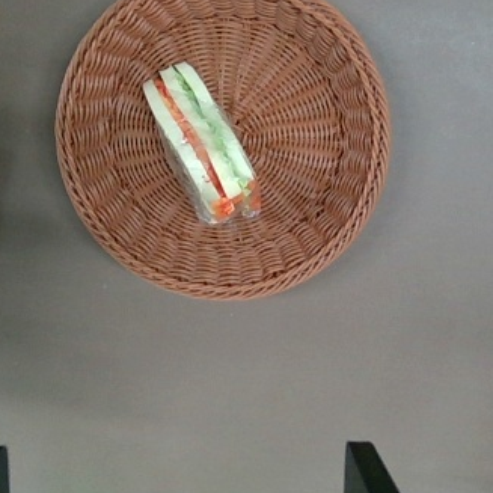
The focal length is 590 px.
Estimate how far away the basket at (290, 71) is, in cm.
51.9
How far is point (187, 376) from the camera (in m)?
0.631
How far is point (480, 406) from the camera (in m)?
0.634
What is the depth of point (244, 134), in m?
0.551
